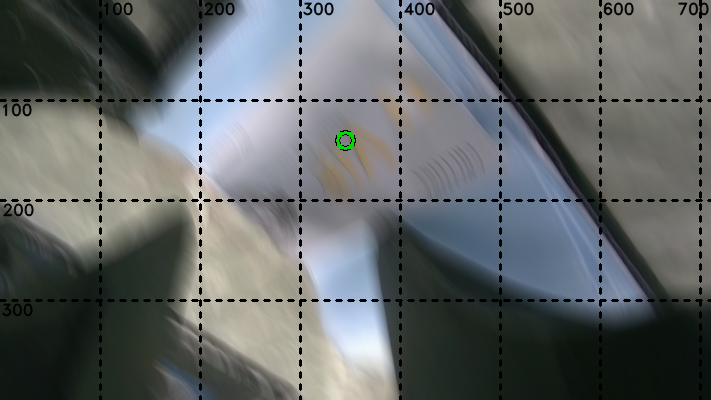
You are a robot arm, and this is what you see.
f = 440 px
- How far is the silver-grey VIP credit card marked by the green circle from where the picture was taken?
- 12.7 centimeters.
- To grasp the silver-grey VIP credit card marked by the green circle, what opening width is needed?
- 5.6 centimeters.
